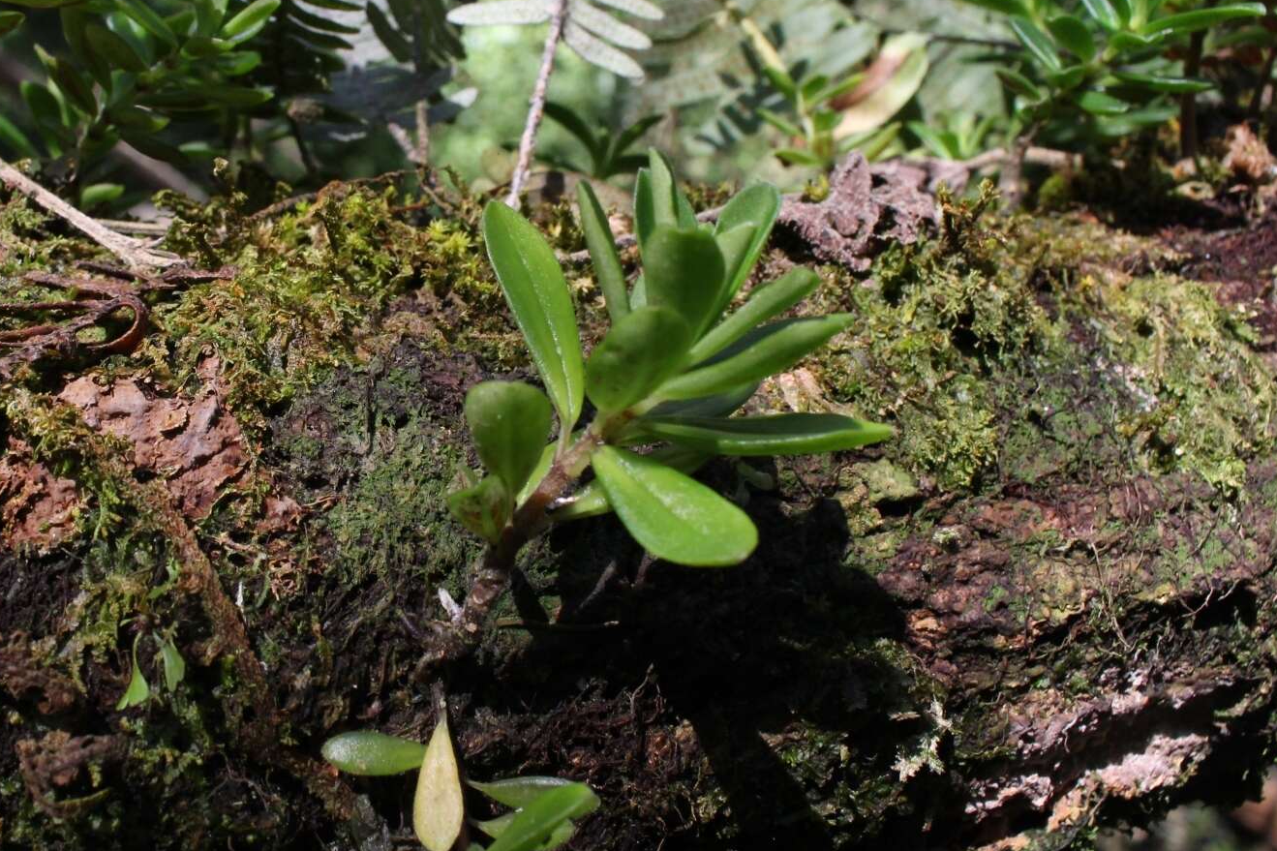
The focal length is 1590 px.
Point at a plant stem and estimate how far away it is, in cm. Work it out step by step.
Location: (517, 540)
Edge pixels: (426, 677), (640, 404)
Size in pixels = sqrt((640 - 426)^2 + (677 - 404)^2) = 347 px
True size: about 6.4 cm
Distance from the camera = focal length * true size / size in pixels = 1590 * 6.4 / 347 = 29.3 cm
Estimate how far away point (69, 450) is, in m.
0.30
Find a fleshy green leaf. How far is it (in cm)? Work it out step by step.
Location: (769, 433)
Edge pixels: (638, 425), (890, 435)
Size in pixels = sqrt((890 - 638)^2 + (435 - 425)^2) = 252 px
True size: about 4.4 cm
Distance from the camera = focal length * true size / size in pixels = 1590 * 4.4 / 252 = 27.8 cm
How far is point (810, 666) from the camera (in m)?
0.32
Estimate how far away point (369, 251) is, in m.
0.35
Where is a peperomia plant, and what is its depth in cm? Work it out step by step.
Location: (642, 381)
Edge pixels: (460, 627), (776, 196)
Size in pixels = sqrt((776 - 460)^2 + (627 - 196)^2) = 534 px
True size: about 9.4 cm
Distance from the camera = focal length * true size / size in pixels = 1590 * 9.4 / 534 = 28.0 cm
